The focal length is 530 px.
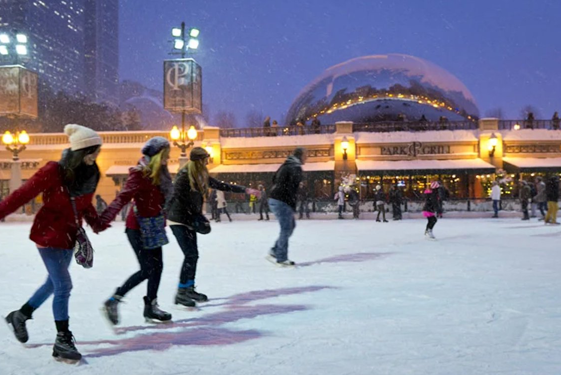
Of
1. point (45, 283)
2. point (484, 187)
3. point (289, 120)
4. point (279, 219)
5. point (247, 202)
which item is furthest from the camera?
point (289, 120)

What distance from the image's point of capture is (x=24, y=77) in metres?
18.1

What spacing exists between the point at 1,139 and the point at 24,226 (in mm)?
14766

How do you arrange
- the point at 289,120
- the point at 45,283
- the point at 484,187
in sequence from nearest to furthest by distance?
the point at 45,283 → the point at 484,187 → the point at 289,120

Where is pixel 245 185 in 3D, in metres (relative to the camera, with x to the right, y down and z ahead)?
(-1.93, -0.14, 29.50)

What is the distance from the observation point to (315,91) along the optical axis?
38.6m

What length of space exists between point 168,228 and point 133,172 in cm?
944

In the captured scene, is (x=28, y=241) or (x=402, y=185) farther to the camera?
(x=402, y=185)

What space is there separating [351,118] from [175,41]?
59.8 ft

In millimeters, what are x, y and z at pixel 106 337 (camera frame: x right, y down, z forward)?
(-1159, 999, 3576)

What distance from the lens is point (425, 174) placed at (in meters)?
27.2

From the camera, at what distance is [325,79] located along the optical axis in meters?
39.6

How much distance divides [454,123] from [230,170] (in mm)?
12801

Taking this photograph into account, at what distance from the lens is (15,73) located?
58.9ft

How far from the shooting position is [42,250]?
10.0ft

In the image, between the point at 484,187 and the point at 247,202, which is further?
the point at 484,187

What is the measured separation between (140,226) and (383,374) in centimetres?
200

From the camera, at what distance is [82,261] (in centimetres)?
312

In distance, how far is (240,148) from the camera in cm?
3022

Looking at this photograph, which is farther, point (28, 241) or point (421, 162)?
point (421, 162)

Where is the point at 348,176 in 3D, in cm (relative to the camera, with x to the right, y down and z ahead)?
(348, -56, 2713)

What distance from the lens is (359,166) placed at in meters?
28.1

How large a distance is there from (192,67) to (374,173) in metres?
14.0
